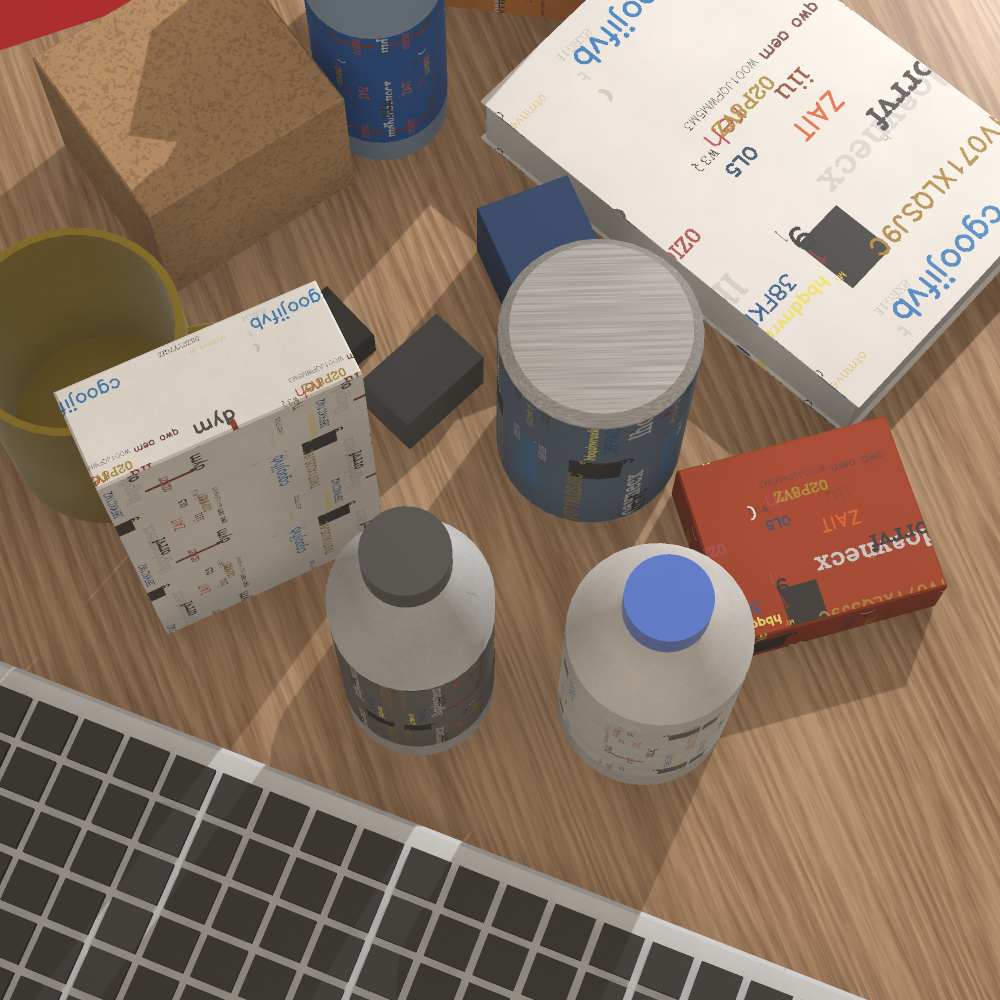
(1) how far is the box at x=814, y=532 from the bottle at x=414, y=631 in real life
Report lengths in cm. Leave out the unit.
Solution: 19.6
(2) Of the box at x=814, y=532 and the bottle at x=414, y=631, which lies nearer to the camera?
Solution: bottle
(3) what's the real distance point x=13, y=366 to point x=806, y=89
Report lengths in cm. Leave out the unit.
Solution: 34.0
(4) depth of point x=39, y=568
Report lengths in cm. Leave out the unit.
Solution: 86.9
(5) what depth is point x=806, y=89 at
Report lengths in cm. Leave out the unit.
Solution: 90.7
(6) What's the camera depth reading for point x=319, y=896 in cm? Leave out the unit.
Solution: 80.9
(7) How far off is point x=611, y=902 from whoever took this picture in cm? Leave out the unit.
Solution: 81.3
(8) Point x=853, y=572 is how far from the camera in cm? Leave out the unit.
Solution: 84.1
